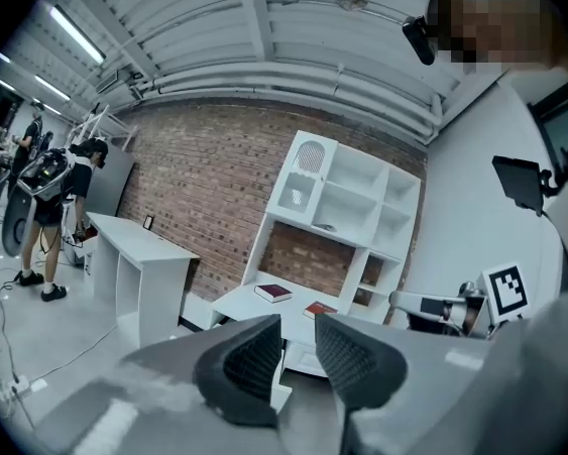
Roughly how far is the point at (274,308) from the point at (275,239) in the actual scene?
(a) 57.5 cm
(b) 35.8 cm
a
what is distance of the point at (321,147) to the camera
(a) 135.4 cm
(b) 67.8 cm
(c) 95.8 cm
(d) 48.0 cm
c
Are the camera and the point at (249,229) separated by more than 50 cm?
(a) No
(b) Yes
b
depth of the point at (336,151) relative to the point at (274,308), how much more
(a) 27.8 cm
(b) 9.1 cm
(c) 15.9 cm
a
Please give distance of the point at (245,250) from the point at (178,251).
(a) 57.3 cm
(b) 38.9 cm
a
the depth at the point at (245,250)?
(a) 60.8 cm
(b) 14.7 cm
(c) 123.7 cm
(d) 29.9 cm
c
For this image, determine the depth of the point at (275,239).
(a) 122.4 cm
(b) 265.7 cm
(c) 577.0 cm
a
